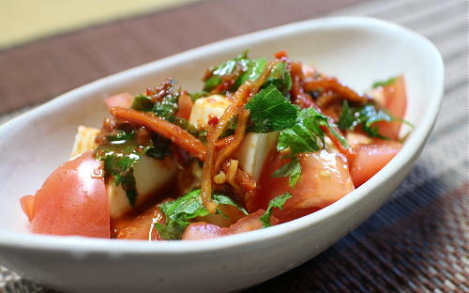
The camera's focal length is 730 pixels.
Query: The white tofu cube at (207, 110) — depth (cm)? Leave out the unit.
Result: 29.3
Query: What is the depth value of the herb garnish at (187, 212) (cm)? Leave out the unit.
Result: 27.0
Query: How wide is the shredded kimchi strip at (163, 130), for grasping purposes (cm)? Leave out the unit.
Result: 0.6
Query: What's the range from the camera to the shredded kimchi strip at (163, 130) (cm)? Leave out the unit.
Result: 28.9
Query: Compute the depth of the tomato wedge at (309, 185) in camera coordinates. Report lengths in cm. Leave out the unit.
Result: 27.5
